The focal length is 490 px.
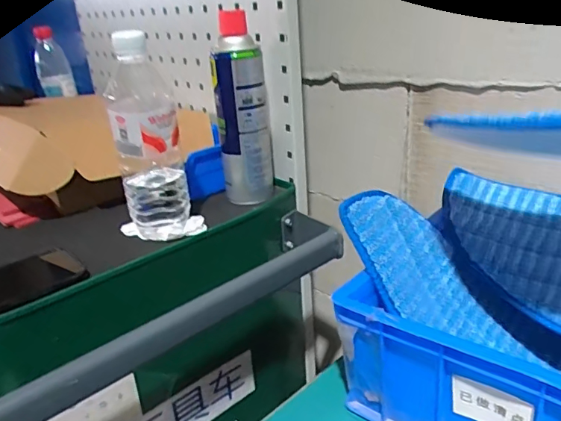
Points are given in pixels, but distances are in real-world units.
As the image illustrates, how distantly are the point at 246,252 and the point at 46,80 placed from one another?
2.062ft

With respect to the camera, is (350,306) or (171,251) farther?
(171,251)

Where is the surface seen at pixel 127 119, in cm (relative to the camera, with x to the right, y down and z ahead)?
(-15.6, -9.3, 49.6)

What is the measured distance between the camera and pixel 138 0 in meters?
0.82

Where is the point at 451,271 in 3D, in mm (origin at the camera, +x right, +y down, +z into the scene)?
(178, 63, 506)

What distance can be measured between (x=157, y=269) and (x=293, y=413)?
0.21 metres

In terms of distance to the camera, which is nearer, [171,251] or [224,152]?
[171,251]

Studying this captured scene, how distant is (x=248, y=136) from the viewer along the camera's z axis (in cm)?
60.2

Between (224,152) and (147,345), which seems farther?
(224,152)

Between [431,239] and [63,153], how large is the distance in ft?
1.69

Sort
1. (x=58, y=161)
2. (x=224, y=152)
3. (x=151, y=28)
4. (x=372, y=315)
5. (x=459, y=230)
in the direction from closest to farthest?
(x=372, y=315)
(x=459, y=230)
(x=224, y=152)
(x=58, y=161)
(x=151, y=28)

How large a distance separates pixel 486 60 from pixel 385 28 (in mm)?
151

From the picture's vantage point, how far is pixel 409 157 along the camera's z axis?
2.159ft

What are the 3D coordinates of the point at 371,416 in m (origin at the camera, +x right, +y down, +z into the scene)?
(0.084, 0.191, 0.448)

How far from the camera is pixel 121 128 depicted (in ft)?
1.62

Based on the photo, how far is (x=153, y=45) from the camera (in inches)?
32.15

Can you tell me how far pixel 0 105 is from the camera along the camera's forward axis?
2.389 ft

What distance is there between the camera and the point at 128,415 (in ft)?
1.80

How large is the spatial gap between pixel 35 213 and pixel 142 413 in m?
0.31

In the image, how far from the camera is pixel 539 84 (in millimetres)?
510

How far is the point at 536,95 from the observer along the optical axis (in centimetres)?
51.4

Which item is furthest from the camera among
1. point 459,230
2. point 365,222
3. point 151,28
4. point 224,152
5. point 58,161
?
point 151,28

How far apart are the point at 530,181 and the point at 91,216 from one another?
0.55 metres
